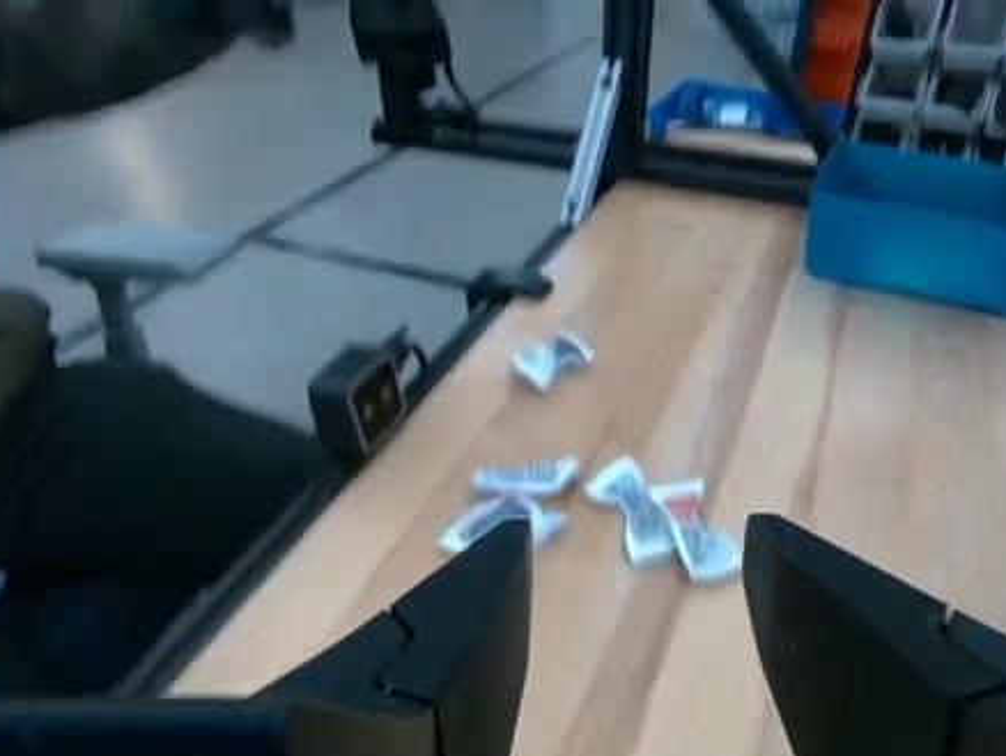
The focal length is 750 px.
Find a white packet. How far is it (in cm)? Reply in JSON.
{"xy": [543, 479], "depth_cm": 39.2}
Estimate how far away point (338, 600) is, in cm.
34.0
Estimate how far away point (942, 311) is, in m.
0.538
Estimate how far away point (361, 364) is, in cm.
39.5
